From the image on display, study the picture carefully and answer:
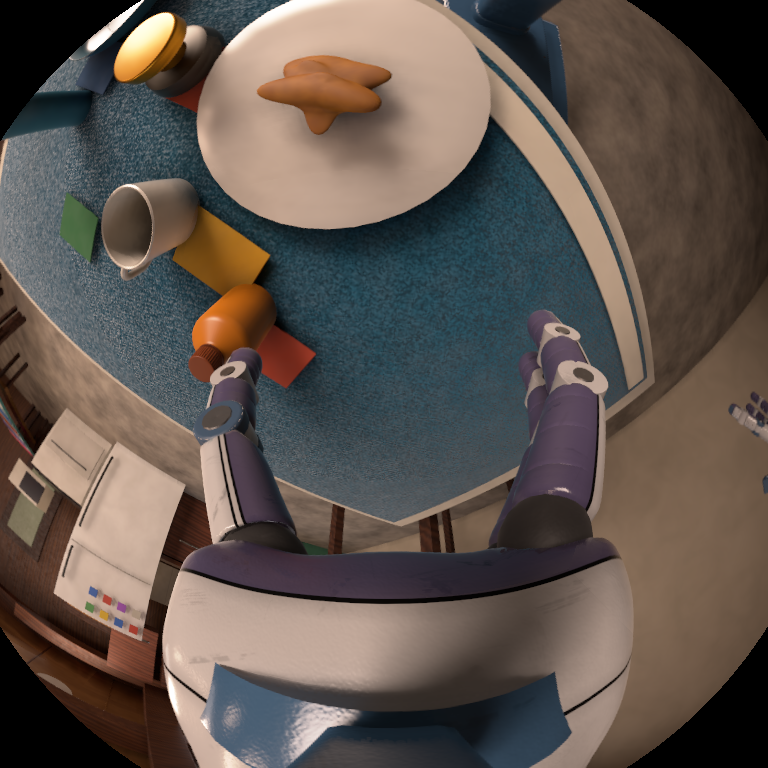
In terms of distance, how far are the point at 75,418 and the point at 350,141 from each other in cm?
407.9

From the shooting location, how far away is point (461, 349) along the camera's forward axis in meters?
0.39

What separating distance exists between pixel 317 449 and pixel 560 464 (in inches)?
21.42

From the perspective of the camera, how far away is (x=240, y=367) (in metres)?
0.11

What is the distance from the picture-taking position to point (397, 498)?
0.69 metres

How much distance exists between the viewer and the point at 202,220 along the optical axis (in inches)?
9.62

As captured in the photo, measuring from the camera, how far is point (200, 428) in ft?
0.25

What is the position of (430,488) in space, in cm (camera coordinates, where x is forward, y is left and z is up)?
(65.8, -11.9, -26.7)

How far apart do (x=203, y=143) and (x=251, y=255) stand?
0.16 m

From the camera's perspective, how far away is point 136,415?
5.529 ft

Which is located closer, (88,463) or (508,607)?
(508,607)

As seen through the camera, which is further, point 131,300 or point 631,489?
point 631,489

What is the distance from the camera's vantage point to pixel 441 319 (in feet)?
1.17

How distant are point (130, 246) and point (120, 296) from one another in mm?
172

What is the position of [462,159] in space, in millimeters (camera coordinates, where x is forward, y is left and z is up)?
(205, -80, 228)

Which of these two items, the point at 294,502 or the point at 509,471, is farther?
the point at 294,502

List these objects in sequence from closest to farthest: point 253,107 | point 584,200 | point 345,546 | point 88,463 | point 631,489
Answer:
point 253,107 < point 584,200 < point 631,489 < point 88,463 < point 345,546

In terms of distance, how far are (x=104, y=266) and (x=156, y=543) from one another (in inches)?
120.01

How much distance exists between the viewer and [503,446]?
54.8 centimetres

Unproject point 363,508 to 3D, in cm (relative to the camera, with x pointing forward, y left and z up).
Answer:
(73.8, 6.0, -36.2)

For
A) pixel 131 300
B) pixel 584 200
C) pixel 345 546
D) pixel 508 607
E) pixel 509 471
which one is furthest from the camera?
pixel 345 546

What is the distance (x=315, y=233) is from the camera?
0.28 meters

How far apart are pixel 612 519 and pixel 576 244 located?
2.41 m
